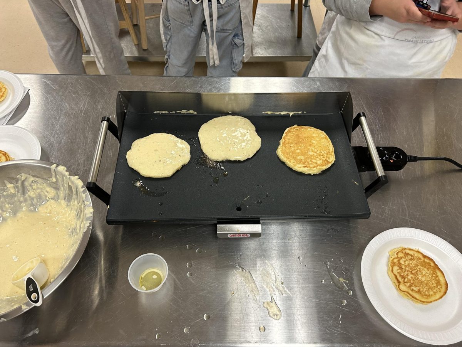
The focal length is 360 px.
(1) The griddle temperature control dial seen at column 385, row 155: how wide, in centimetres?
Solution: 5.2 centimetres.
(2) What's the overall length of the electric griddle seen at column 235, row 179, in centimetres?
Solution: 61.6 centimetres.
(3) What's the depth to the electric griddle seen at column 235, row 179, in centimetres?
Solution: 76.6 centimetres.
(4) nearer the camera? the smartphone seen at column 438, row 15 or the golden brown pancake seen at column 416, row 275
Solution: The golden brown pancake.
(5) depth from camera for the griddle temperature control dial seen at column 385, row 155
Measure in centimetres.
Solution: 81.0 centimetres.
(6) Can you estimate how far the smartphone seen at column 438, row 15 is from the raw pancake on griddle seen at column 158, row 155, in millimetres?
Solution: 735 millimetres.
